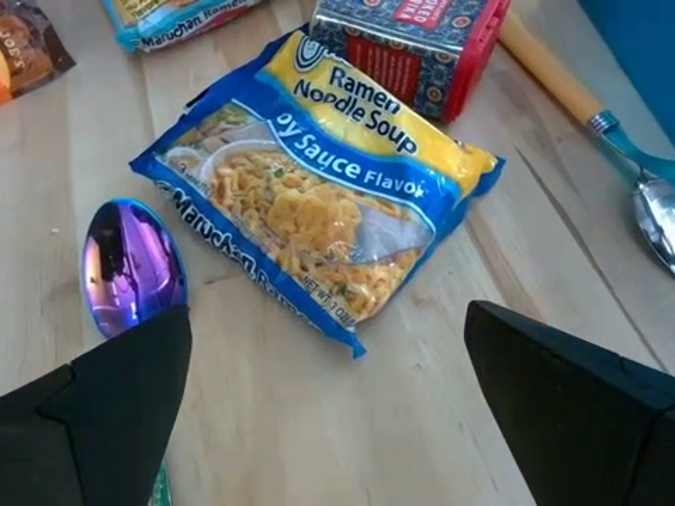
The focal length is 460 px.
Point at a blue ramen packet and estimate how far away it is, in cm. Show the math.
Position in the image: (317, 182)
Edge pixels: (242, 265), (378, 87)
Span in the image = √((378 - 242)² + (265 - 87)²) = 224 px
Real span ≈ 9.5 cm
Distance = focal length × real span / span in the image = 460 × 9.5 / 224 = 19.5 cm
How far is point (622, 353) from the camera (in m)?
0.181
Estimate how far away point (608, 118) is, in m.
0.221
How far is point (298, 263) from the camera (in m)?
0.182
